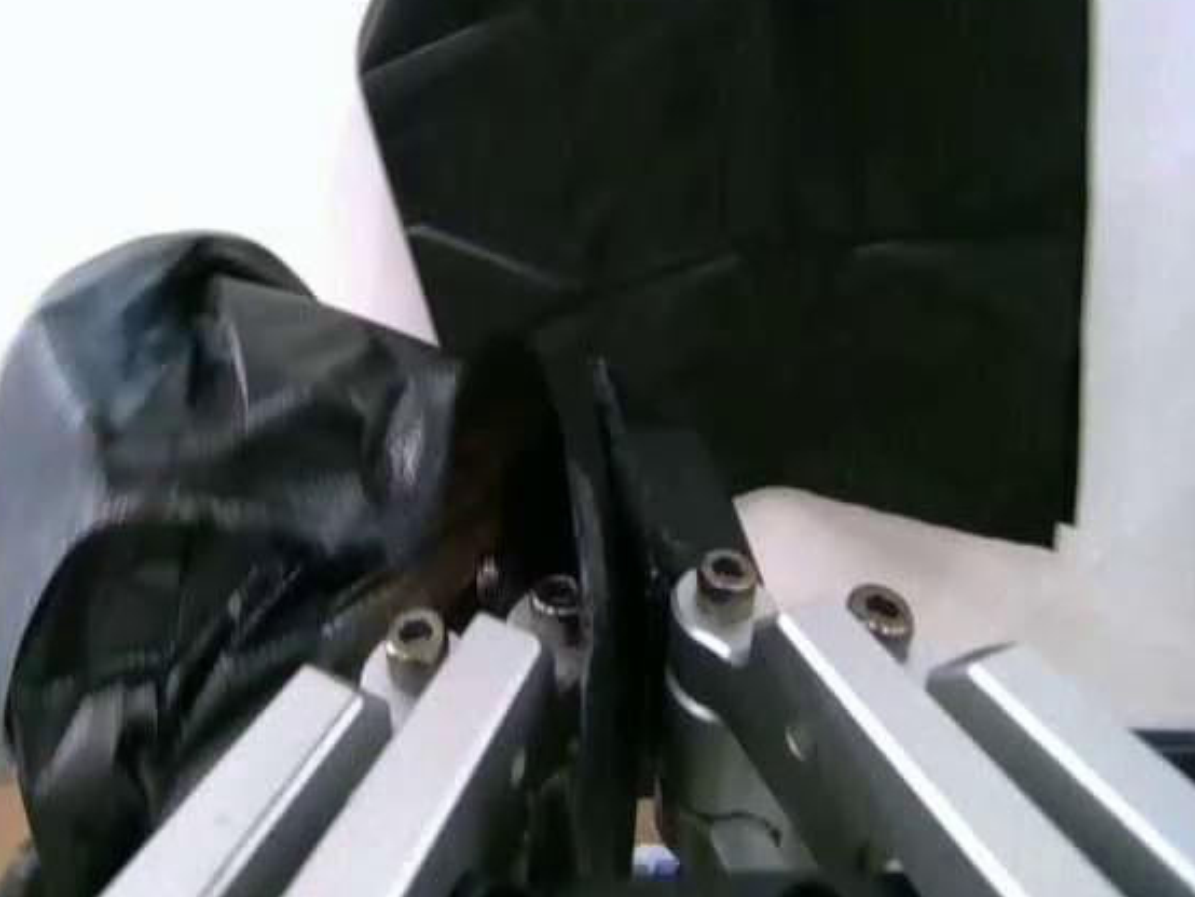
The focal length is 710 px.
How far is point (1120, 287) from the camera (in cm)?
33.1
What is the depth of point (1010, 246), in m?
0.29
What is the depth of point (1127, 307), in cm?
33.3
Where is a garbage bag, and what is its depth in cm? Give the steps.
Pixel: (736, 141)
Endpoints: (398, 205), (1084, 211)
Size in pixels = √((1084 - 398)² + (211 - 205)²) = 686 px
Actual size ≈ 29.6 cm
Distance from the camera = focal length · actual size / size in pixels = 710 · 29.6 / 686 = 30.6 cm
